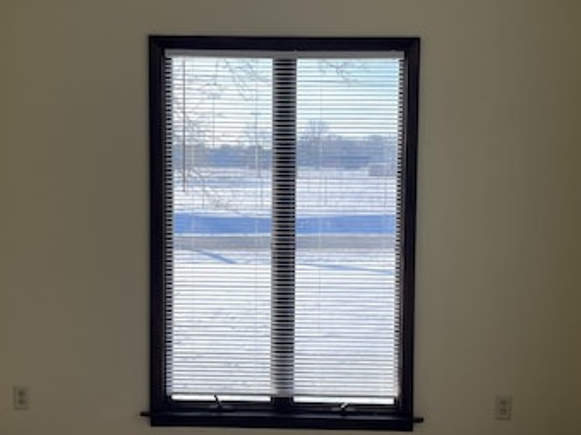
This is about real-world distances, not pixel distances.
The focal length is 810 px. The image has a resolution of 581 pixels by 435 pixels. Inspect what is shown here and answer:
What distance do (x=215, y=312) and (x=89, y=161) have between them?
948 mm

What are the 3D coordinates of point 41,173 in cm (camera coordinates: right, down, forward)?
(-120, -21, 393)

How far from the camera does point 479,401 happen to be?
3.88m

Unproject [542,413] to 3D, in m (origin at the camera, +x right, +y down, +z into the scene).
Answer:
(1.22, 0.95, 3.87)

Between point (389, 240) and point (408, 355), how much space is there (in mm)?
560

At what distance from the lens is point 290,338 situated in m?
3.96

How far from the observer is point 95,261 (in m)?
3.95

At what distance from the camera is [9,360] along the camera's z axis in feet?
13.2

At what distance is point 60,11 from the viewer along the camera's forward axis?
12.7 ft

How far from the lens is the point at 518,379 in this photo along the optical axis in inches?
152

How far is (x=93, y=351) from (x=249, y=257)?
2.95 feet

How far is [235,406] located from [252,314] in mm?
471

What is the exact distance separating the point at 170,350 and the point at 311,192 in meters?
1.04

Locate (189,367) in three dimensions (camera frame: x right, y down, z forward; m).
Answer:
(-0.50, 0.74, 4.00)

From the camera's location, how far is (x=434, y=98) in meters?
3.79

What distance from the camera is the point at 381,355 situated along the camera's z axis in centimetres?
393

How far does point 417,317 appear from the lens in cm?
387

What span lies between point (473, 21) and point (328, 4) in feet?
2.25
